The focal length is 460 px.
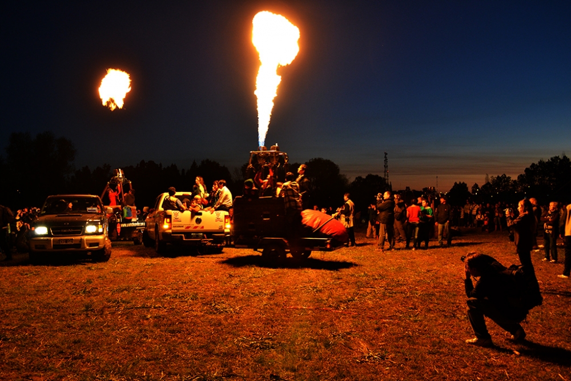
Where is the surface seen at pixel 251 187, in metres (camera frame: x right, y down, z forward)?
(-0.97, -0.08, 12.97)

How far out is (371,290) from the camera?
31.0 feet

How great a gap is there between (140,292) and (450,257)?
32.2 feet

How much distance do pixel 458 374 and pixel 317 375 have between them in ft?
5.08

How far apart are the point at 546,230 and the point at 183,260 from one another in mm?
11173

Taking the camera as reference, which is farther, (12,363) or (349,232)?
(349,232)

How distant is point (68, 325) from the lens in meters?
6.89

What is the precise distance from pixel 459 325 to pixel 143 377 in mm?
4565

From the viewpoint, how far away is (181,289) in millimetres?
9664

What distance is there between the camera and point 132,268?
1272 cm

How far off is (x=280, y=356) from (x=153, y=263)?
9148 millimetres

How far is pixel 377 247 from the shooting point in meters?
18.0

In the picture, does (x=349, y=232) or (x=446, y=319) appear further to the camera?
(x=349, y=232)

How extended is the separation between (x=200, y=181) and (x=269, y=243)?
191 inches

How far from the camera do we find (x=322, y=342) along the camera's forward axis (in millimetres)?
6062

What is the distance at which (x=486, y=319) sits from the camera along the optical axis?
23.2 feet

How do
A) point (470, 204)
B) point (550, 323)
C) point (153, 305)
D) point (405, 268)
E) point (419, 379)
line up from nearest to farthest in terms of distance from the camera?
point (419, 379) → point (550, 323) → point (153, 305) → point (405, 268) → point (470, 204)

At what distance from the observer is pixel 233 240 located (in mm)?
13188

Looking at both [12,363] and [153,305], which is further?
[153,305]

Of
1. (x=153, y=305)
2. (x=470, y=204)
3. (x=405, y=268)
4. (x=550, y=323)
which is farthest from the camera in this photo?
(x=470, y=204)

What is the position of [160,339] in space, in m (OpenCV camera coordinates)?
(-1.71, 2.03, 6.21)

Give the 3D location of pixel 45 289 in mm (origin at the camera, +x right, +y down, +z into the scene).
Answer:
(-5124, 2113, 9734)

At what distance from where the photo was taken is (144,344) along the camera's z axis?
6.00 meters
